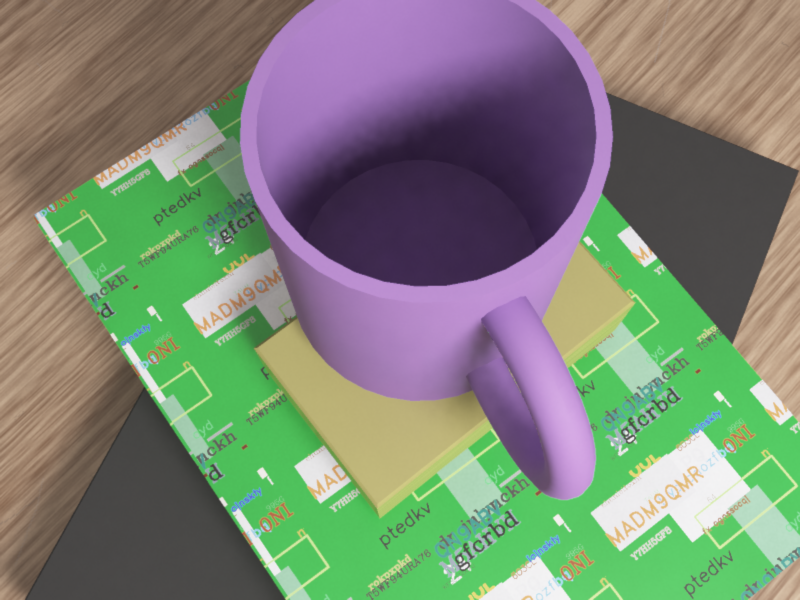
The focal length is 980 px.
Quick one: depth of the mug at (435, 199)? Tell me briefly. It's about 26.6 cm away.
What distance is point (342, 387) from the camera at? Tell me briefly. Estimated at 25.5 cm.
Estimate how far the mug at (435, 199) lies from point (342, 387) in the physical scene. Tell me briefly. Straight line: 5.7 cm.
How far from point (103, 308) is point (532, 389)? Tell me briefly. They're about 15.9 cm apart.
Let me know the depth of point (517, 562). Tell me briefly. Its depth is about 26.9 cm.
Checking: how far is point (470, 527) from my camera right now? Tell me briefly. Somewhere near 27.2 cm.
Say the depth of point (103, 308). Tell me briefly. Roughly 29.1 cm.
